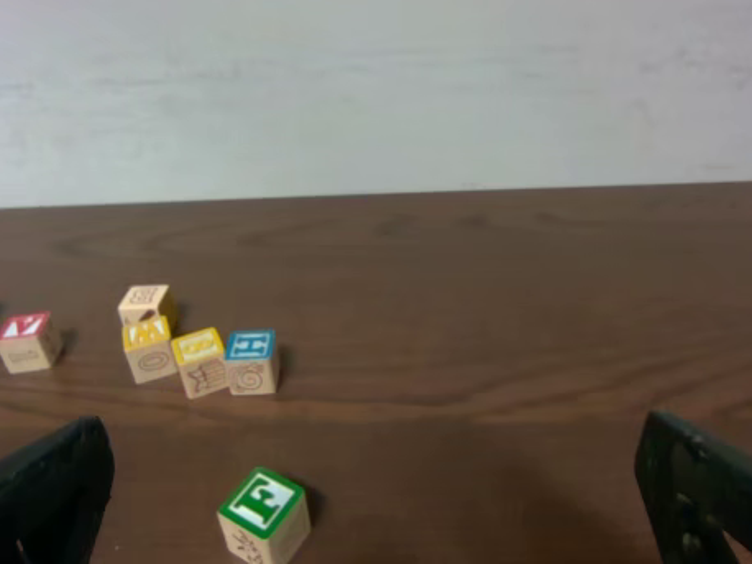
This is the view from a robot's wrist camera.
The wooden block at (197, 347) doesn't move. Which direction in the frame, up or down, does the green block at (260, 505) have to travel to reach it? up
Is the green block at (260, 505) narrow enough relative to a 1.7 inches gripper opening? Yes.
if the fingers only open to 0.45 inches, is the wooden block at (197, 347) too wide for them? Yes.
